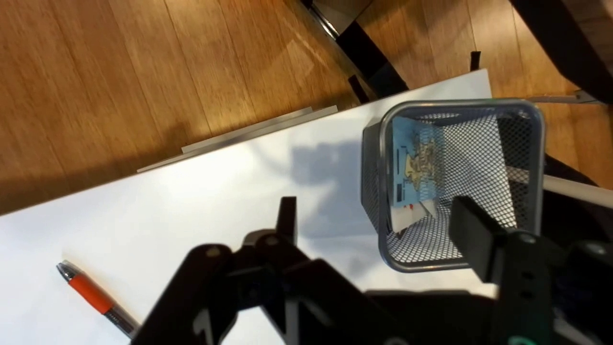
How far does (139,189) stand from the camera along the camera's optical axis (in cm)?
28.8

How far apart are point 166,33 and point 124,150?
0.343 metres

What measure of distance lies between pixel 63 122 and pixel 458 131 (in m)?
1.045

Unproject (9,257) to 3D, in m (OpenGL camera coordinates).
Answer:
(-0.241, -0.067, -0.284)

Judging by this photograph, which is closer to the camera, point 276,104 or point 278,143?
point 278,143

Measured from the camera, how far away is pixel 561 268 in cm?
11.2

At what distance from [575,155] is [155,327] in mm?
1445

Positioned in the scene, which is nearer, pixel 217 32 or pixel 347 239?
pixel 347 239

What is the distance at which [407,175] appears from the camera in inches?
9.02

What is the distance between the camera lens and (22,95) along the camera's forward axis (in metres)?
0.935

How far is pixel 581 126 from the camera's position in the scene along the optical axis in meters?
1.162

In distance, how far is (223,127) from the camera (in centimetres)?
101.2

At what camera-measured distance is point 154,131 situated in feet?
3.251

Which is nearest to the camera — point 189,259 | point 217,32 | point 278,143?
point 189,259

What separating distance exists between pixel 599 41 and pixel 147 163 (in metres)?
1.001

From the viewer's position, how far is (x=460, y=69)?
1.078 meters

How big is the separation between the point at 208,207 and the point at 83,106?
2.865ft

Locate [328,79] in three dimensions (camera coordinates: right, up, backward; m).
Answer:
(0.058, 0.277, -1.028)

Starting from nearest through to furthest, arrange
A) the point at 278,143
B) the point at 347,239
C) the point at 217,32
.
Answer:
the point at 278,143 < the point at 347,239 < the point at 217,32

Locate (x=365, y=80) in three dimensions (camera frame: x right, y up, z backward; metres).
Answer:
(0.149, 0.248, -0.925)

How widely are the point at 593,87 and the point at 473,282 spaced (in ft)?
0.730

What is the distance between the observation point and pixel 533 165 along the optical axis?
0.211 metres

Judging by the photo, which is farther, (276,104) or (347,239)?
(276,104)
